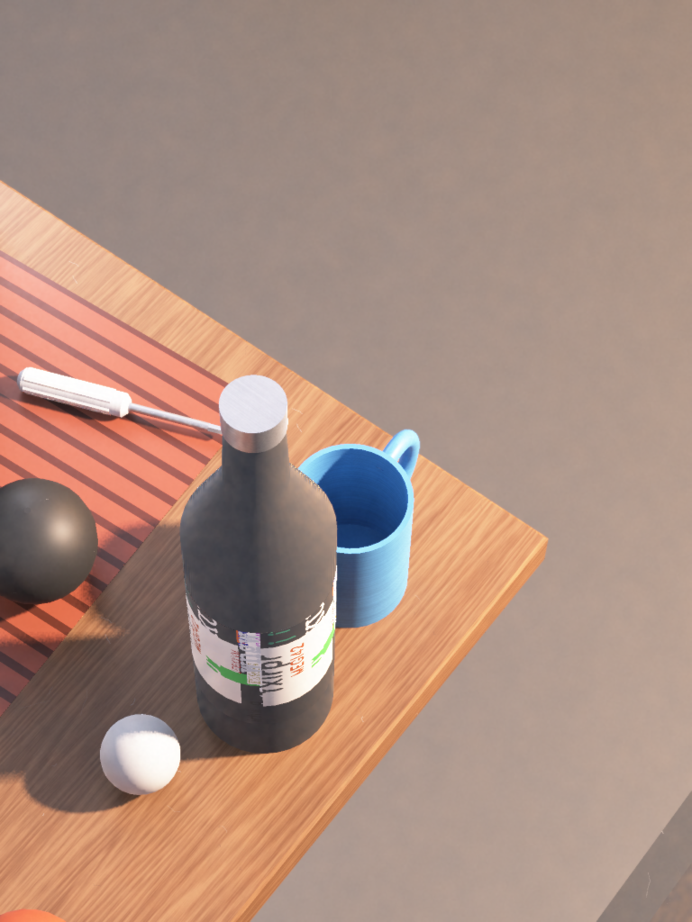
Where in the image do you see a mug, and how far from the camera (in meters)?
(368, 519), 1.275 meters

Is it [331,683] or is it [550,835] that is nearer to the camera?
[331,683]

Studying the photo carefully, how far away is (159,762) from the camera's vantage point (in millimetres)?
1173

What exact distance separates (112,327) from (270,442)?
1.308 ft

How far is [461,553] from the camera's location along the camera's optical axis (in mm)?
1280

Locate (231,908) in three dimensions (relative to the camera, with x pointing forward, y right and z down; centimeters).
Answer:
(117.1, -6.0, 23.6)

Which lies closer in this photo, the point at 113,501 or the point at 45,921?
the point at 45,921

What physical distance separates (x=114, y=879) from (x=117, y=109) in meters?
1.599

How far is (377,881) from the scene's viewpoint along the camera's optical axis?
216.0 centimetres

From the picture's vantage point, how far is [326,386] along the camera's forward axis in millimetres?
2445

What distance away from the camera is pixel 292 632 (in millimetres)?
1094

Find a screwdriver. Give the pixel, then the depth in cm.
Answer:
[95, 397], 131.2 cm

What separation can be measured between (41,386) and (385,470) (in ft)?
0.754

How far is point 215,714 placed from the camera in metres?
1.195

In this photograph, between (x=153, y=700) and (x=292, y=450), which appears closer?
(x=153, y=700)

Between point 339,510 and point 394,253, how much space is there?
1.297 meters

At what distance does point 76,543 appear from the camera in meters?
1.216

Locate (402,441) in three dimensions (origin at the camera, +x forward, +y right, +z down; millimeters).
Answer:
(1226, 31, -11)

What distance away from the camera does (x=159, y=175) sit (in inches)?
101.93
